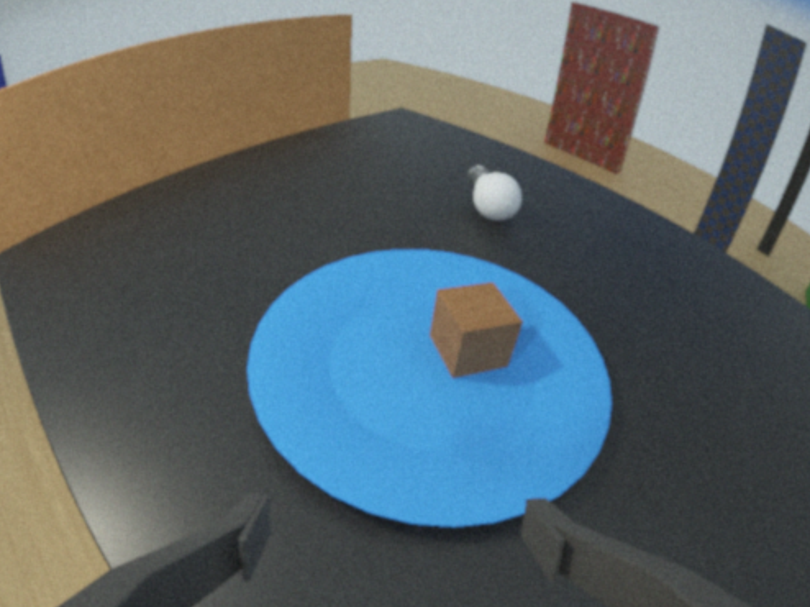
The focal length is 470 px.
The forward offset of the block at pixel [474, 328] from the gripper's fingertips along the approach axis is 16 cm.
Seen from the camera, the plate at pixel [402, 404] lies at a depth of 30 cm.
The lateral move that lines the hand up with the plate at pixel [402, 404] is 1 cm to the right.
